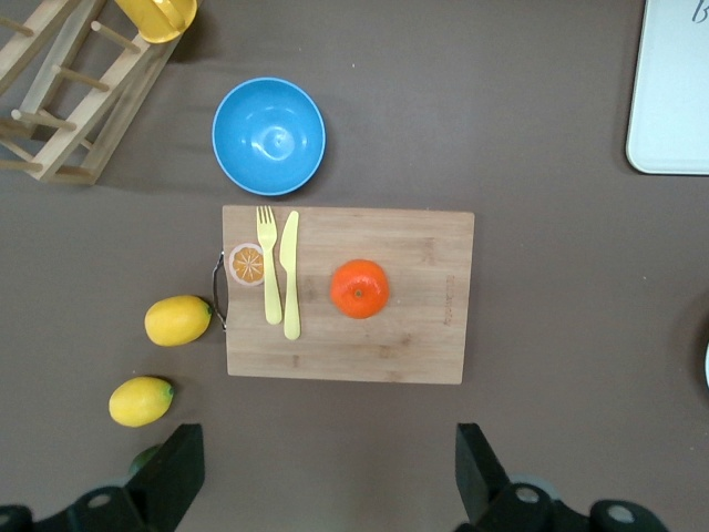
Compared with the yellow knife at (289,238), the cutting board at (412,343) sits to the right in the photo.
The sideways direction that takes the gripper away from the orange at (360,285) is left.
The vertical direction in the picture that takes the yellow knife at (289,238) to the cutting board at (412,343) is down.
